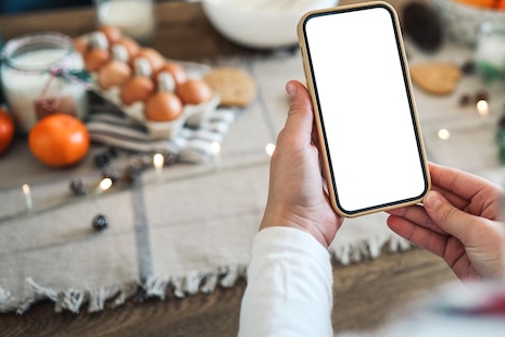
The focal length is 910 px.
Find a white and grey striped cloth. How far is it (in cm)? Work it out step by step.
Location: (142, 142)
Edge pixels: (86, 126), (223, 138)
Span in pixels = √((223 - 86)² + (138 - 126)²) = 138 px
Real span ≈ 19.5 cm
Distance = focal length × real span / span in pixels = 910 × 19.5 / 138 = 128.6 cm
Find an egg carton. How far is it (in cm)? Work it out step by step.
Location: (160, 127)
Edge pixels: (92, 90), (207, 117)
Span in pixels = √((207 - 92)² + (117 - 90)²) = 118 px
Real span ≈ 16.7 cm
Distance = focal length × real span / span in pixels = 910 × 16.7 / 118 = 128.8 cm
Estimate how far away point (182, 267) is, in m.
1.124
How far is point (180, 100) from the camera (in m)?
1.295
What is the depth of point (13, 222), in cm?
116.8
